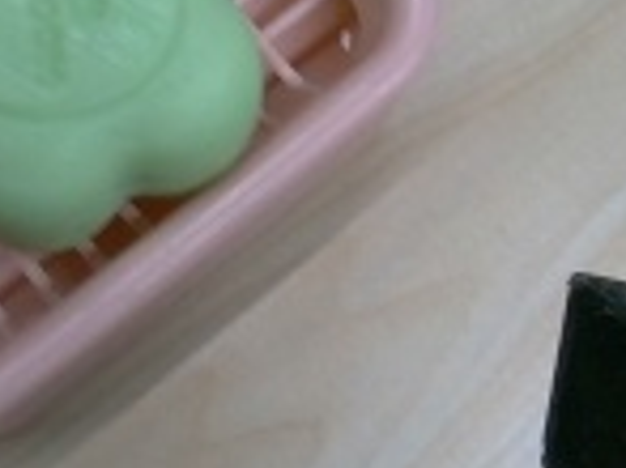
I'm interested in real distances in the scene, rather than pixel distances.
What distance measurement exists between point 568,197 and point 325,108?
64 millimetres

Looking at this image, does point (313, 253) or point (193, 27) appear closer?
point (193, 27)

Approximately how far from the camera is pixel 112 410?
0.17 m

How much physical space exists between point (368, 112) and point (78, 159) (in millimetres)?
53

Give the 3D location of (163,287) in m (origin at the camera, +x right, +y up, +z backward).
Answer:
(-0.024, -0.009, -0.147)

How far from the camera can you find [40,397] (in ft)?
0.46

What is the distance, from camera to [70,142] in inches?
5.06

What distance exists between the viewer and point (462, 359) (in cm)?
18.6

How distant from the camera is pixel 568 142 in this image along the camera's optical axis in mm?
200

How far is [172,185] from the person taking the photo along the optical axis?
140 mm

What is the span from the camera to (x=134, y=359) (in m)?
0.17

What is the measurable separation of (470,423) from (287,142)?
68 mm

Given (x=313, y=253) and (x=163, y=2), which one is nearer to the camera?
(x=163, y=2)

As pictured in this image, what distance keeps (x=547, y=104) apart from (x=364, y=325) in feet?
0.20

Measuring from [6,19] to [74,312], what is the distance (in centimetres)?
4.6

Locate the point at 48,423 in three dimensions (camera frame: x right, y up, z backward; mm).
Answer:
(-50, -36, -167)

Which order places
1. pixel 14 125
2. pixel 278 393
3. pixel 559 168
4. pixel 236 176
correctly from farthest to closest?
1. pixel 559 168
2. pixel 278 393
3. pixel 236 176
4. pixel 14 125

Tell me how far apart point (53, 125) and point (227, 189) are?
33mm

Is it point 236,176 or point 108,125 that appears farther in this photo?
point 236,176

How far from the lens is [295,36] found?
181mm

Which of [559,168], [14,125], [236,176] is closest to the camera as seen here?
[14,125]

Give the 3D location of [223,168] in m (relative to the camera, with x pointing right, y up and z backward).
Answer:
(-0.014, 0.010, -0.143)

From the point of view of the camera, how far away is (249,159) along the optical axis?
154 millimetres
